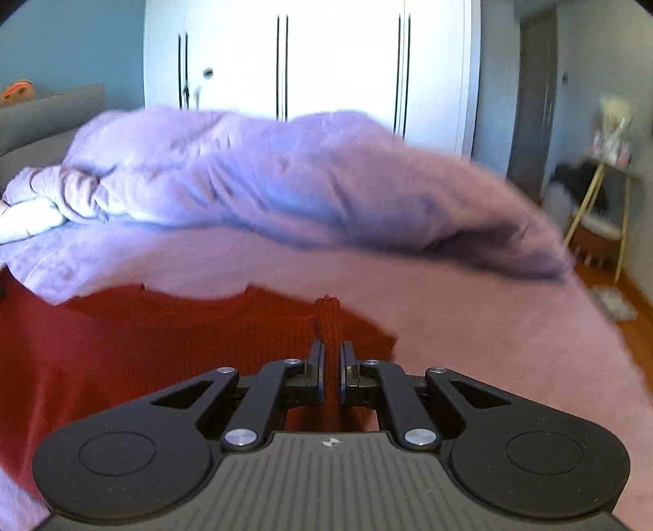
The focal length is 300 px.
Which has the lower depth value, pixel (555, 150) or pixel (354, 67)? pixel (354, 67)
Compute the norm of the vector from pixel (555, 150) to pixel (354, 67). 193cm
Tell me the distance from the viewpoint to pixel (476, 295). 35cm
